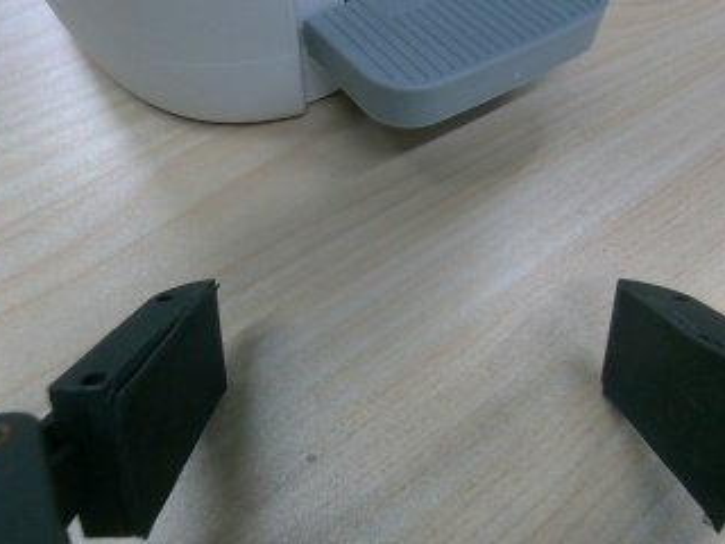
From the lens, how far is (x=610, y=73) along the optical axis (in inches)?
6.04

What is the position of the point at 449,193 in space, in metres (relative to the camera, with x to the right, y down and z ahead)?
(0.023, -0.021, 0.131)

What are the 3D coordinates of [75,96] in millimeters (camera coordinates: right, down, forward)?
(-86, -53, 149)

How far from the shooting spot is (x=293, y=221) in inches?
5.00

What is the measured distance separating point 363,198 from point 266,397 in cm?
5.7

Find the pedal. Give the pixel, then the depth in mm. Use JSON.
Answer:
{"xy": [451, 53], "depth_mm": 110}

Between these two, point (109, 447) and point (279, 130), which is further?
point (279, 130)

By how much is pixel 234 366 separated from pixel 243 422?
0.041ft

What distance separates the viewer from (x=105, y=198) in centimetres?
13.1

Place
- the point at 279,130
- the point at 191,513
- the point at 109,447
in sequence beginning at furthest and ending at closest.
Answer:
the point at 279,130, the point at 191,513, the point at 109,447

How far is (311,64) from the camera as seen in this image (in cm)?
12.7

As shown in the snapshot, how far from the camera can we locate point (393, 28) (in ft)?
0.37

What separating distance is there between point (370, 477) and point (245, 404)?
1.18 inches

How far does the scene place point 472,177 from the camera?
0.13m

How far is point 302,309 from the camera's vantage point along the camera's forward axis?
0.377 feet

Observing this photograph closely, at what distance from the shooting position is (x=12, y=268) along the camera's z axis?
0.396 ft

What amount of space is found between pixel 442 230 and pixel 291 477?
0.07 meters

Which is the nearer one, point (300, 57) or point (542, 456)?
point (542, 456)
